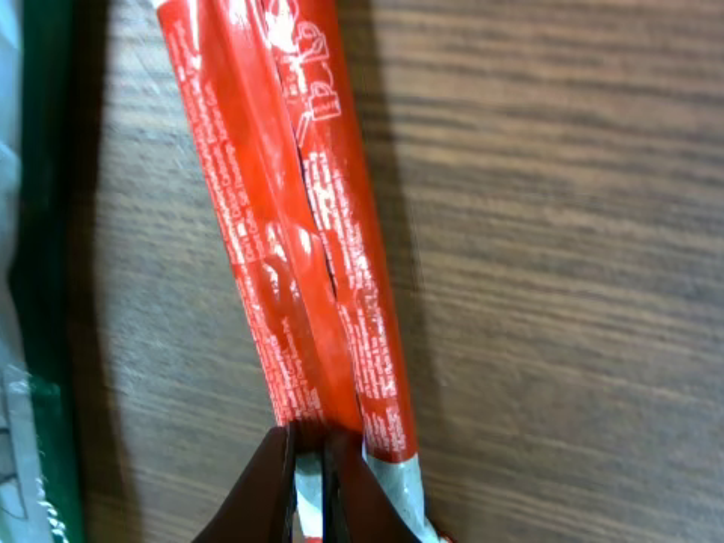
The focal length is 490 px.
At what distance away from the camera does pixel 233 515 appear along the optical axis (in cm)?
6.0

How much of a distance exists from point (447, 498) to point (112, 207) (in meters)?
0.092

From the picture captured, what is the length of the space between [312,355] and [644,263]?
58 millimetres

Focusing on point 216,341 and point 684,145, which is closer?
point 684,145

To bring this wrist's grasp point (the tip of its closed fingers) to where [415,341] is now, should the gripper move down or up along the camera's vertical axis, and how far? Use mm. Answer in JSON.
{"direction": "up", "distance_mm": 21}

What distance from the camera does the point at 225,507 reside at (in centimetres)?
6.2

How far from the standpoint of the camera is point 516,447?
97 millimetres

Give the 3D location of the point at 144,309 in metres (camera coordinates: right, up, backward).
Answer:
(-0.047, -0.008, -0.102)

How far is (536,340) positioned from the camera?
0.091 metres

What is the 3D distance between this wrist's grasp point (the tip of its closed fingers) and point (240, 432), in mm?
20

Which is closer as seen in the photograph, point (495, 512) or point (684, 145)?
point (684, 145)

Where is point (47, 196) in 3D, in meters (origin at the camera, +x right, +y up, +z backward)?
(-0.061, 0.014, -0.088)

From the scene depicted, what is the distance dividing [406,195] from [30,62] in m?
0.070

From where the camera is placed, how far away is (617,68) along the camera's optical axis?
0.079 meters

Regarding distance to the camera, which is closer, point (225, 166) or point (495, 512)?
point (225, 166)

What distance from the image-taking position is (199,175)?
92 mm

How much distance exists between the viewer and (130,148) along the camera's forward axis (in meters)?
0.093

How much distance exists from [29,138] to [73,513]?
0.085 m

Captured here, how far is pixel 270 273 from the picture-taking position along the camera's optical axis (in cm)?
8.6

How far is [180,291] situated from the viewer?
10.0 centimetres

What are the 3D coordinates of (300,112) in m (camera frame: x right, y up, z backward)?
(-0.010, 0.025, -0.077)

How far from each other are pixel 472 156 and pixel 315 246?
31mm

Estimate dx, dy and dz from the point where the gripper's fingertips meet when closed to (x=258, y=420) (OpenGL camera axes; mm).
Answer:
(-12, 2, -11)

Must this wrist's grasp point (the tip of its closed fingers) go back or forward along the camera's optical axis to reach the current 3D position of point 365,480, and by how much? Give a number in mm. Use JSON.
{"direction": "back", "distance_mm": 24}
